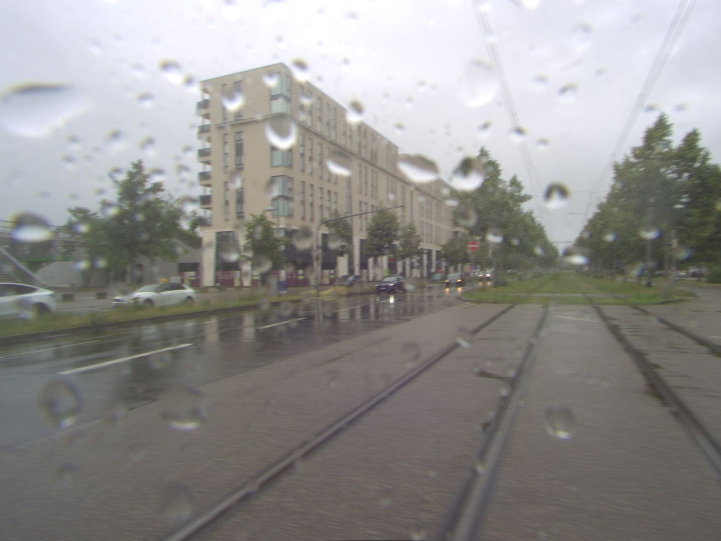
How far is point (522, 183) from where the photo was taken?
39300mm

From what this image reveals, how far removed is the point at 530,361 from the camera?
24.3 ft

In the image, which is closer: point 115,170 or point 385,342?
point 385,342

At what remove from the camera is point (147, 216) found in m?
18.6

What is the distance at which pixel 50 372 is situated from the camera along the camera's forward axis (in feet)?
24.5

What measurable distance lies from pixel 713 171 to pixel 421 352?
2588 cm

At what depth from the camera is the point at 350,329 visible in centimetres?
1202

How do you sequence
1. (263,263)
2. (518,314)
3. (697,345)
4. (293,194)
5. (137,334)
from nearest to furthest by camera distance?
1. (697,345)
2. (518,314)
3. (137,334)
4. (263,263)
5. (293,194)

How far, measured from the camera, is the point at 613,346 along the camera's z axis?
27.3 feet

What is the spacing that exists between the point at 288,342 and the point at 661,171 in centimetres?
2511

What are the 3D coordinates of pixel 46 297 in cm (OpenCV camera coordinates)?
(-1245, 105, 1804)

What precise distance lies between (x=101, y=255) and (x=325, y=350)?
174ft

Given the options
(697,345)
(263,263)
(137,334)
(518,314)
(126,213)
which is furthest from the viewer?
(263,263)

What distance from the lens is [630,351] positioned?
25.4 ft

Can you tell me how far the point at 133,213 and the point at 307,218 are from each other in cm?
3801

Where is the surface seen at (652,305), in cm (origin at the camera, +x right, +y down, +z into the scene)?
(1204, 139, 1779)

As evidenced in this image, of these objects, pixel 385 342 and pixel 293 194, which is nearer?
pixel 385 342

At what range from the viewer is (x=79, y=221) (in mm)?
74108

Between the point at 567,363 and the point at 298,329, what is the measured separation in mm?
7566

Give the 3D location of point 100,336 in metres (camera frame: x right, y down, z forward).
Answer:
(-8.69, 2.13, 15.12)

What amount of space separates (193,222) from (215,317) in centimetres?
6147

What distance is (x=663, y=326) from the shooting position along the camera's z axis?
442 inches

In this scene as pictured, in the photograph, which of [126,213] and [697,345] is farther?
[126,213]
